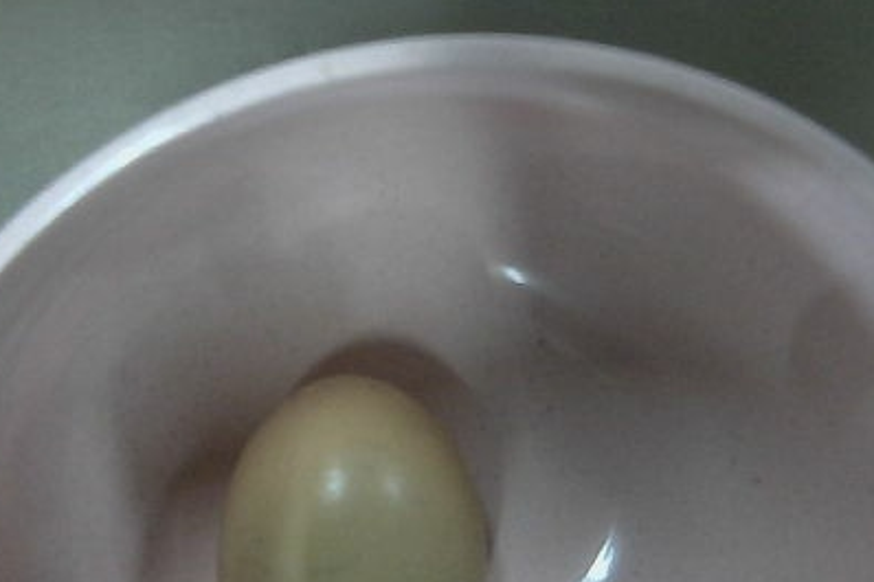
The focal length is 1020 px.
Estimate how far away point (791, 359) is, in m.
0.154
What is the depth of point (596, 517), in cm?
18.0
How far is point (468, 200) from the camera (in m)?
0.163
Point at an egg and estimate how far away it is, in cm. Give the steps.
Pixel: (352, 536)
Endpoints: (220, 561), (486, 561)
Span in pixels = 486 - 220 = 266 px
Physical span ~ 4.1 cm
Distance = focal length * physical span / span in pixels = 1020 * 4.1 / 266 = 15.7 cm
